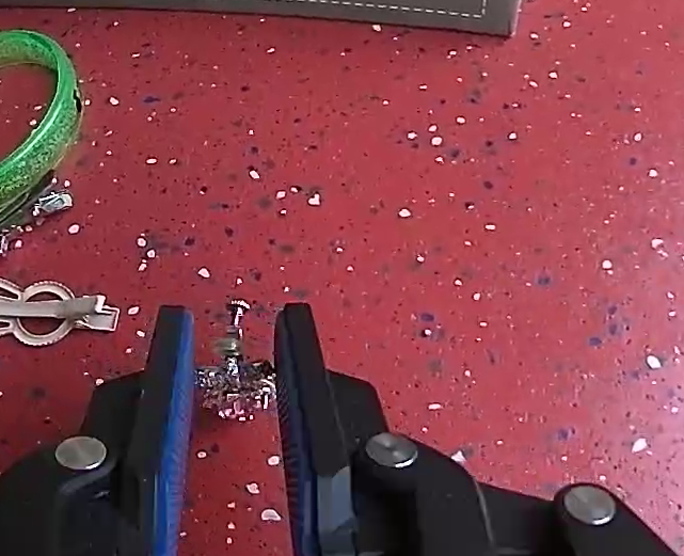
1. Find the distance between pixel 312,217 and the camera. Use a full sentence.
Pixel 312,217 has a depth from the camera of 7.0 inches.
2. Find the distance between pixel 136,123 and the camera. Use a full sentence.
Pixel 136,123 has a depth from the camera of 7.8 inches.
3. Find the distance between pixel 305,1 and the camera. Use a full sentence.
Pixel 305,1 has a depth from the camera of 8.1 inches.
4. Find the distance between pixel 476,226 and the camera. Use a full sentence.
Pixel 476,226 has a depth from the camera of 6.8 inches.
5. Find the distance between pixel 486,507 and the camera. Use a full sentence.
Pixel 486,507 has a depth from the camera of 3.0 inches.
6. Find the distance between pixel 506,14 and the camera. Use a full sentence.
Pixel 506,14 has a depth from the camera of 7.6 inches.
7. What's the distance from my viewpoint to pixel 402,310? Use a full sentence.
Looking through the camera, pixel 402,310 is about 6.5 inches away.
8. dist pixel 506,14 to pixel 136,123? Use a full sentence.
A straight line from pixel 506,14 to pixel 136,123 would be 4.9 inches long.
